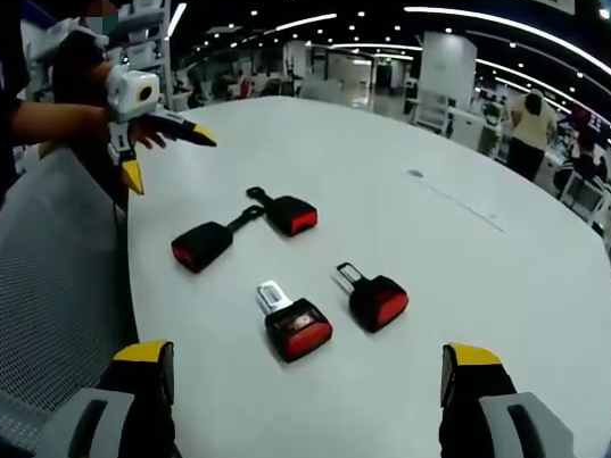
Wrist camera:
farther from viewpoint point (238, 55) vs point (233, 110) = point (238, 55)
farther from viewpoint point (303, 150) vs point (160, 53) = point (160, 53)
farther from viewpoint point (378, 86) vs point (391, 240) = point (378, 86)
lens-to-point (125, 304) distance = 25 cm
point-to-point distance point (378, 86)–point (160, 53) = 467 cm
